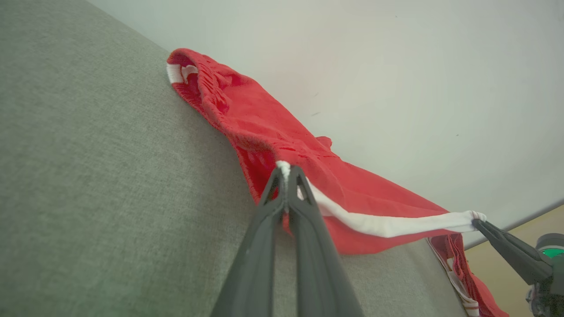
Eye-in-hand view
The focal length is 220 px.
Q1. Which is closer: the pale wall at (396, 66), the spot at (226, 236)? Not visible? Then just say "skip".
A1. the spot at (226, 236)

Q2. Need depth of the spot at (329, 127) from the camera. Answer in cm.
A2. 54.0 cm

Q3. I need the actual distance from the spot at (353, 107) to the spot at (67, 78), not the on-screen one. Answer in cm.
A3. 49.5 cm

